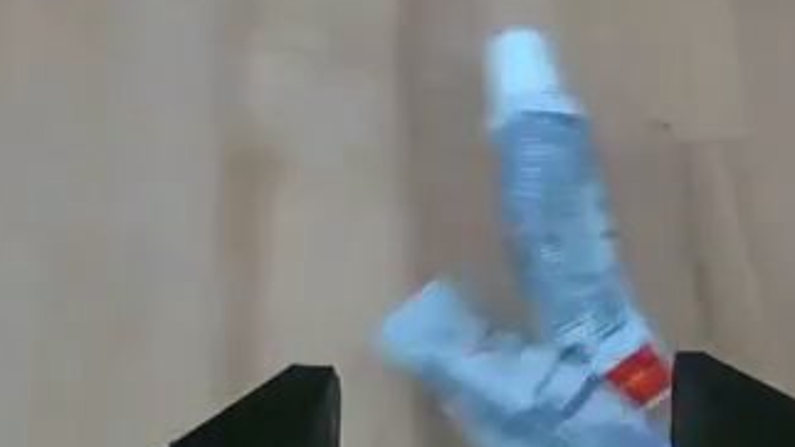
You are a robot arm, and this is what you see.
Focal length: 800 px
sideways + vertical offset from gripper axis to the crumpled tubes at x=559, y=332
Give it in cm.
2.0 cm to the right / 2.7 cm down
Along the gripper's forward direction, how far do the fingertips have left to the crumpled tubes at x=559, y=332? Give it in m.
0.070 m
